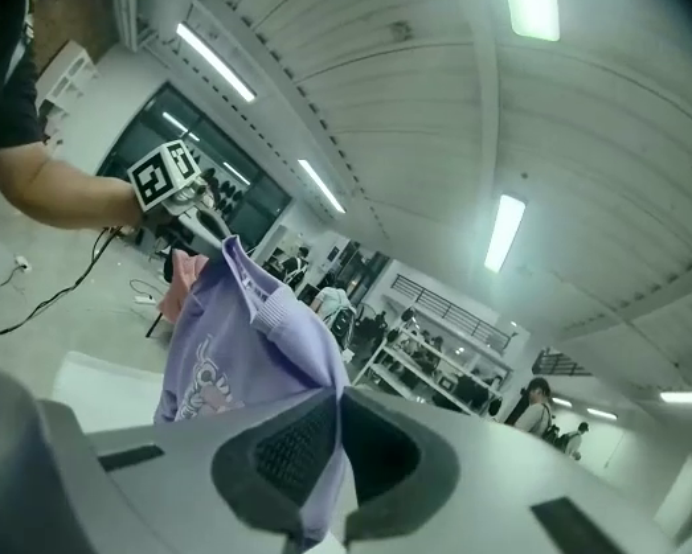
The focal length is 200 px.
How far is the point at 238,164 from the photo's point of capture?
3.56 meters

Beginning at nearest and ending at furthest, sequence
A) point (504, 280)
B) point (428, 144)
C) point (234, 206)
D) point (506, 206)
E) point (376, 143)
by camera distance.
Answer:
point (506, 206)
point (428, 144)
point (376, 143)
point (504, 280)
point (234, 206)

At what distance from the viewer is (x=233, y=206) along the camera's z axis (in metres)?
3.83

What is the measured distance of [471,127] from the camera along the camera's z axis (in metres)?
1.19

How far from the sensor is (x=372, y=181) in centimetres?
272.8

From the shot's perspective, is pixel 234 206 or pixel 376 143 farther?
pixel 234 206

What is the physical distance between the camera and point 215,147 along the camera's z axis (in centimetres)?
306.2

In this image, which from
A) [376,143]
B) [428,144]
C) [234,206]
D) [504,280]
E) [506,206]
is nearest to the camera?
[506,206]

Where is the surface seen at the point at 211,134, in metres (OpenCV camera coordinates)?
(-2.490, -2.741, 2.884)

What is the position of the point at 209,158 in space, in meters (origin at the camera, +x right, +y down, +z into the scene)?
(-2.572, -2.331, 3.078)

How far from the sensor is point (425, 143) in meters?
1.61

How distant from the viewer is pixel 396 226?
11.404 feet

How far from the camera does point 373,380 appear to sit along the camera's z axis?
3732 mm

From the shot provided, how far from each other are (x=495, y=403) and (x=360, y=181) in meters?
3.70

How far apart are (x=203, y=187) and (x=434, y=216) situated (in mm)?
2752

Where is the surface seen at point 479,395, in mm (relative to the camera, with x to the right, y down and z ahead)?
(1928, 1663, 2263)

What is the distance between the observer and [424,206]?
8.200 ft

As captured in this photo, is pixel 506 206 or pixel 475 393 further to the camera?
pixel 475 393

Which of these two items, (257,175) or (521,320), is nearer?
(521,320)

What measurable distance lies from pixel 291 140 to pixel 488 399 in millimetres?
4836

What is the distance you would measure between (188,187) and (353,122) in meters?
2.24

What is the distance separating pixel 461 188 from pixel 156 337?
3.28m

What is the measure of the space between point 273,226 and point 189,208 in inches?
186.32
